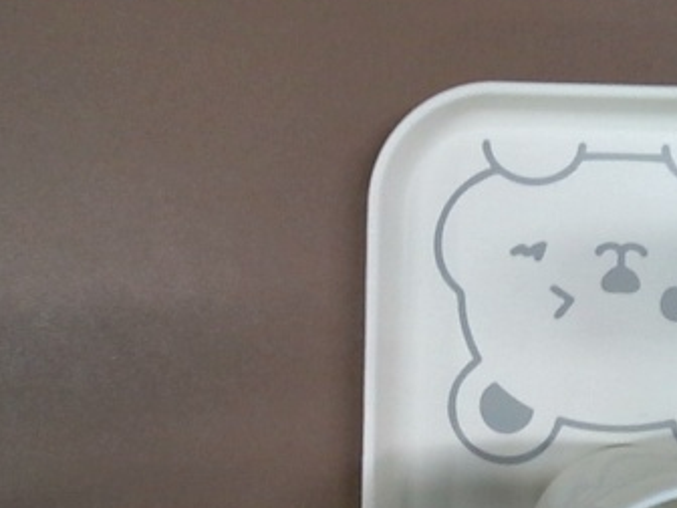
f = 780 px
What depth does the camera see the spot at pixel (29, 200) at? -> 9.5 inches.
What depth does the camera see the spot at pixel (125, 379) at? -> 9.2 inches.
What depth does the camera see the spot at pixel (363, 91) at? -> 8.9 inches.
What depth does the camera see the spot at pixel (403, 232) at? -> 8.6 inches.
What depth does the camera see the spot at pixel (315, 347) at? -> 8.9 inches.
What depth does the camera see the spot at pixel (645, 95) at? -> 8.1 inches.
